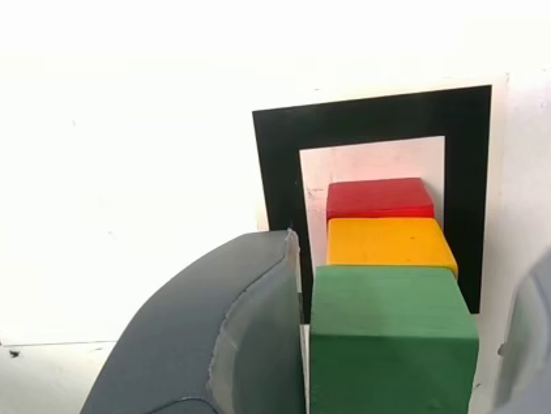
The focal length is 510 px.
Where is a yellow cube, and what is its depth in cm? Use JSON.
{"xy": [406, 242], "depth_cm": 16.9}
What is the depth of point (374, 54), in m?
0.199
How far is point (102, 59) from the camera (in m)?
0.209
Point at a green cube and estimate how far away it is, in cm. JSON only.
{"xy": [415, 341], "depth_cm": 12.2}
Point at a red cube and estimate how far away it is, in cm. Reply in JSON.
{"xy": [368, 197], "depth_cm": 20.2}
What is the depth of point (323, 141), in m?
0.217
